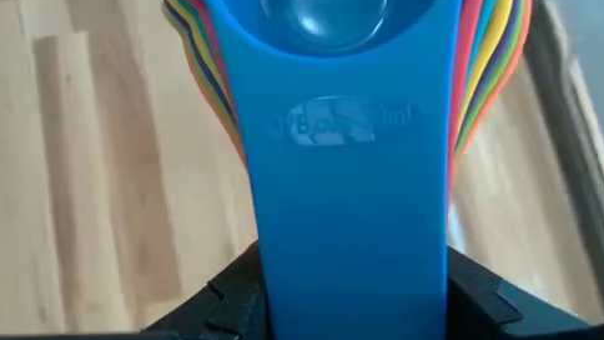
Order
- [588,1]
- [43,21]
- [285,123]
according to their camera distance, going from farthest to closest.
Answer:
[588,1]
[43,21]
[285,123]

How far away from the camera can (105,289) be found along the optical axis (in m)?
0.304

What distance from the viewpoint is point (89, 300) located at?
0.990 feet

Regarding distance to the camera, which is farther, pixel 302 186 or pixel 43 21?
pixel 43 21

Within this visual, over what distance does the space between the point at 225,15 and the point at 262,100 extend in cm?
1.7

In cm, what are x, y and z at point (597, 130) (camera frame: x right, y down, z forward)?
(25.1, -3.3, 34.0)

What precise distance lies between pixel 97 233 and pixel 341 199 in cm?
29.2

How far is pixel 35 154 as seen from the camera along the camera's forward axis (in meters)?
0.320

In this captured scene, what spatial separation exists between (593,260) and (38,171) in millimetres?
449

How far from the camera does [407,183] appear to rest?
0.071 metres

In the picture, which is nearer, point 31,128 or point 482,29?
point 482,29

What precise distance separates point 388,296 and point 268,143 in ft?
0.119

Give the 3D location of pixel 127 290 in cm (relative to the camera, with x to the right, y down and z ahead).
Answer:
(-13.2, 9.1, 30.4)

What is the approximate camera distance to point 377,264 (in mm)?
74

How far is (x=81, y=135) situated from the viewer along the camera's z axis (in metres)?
0.324

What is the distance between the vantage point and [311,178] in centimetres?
7.3

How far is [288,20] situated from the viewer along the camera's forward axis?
0.083 m
